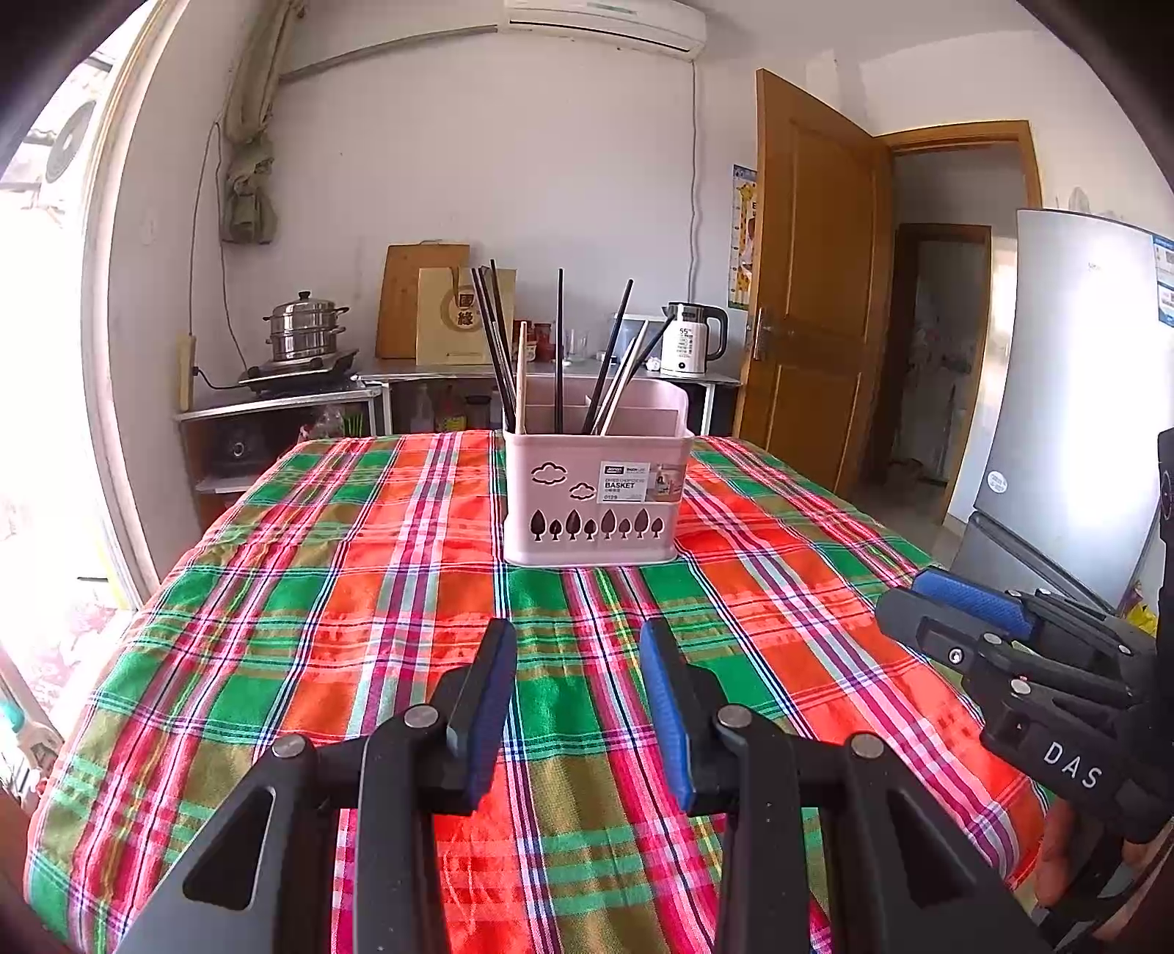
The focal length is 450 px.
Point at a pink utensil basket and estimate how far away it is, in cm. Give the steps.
Position in the image: (588, 501)
Edge pixels: (506, 471), (684, 475)
Size in the image = sqrt((684 - 506)^2 + (475 - 471)^2) = 178 px
Real size ≈ 13.9 cm
Depth = focal length * real size / size in the image = 450 * 13.9 / 178 = 35.1 cm
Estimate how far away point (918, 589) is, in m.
0.151
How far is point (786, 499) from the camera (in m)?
0.527
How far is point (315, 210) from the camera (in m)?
1.191
